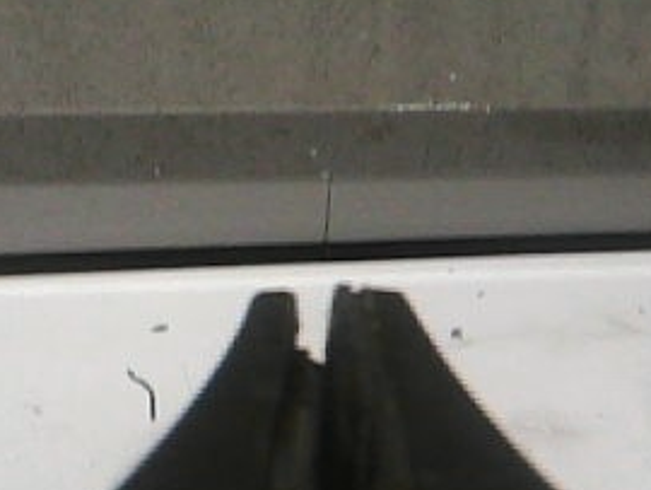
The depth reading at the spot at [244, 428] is 0.095m.
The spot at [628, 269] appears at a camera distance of 0.649m.
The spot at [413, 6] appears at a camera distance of 0.679m.
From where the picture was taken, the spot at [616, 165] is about 0.619m away.
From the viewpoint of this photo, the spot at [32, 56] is 0.601m away.
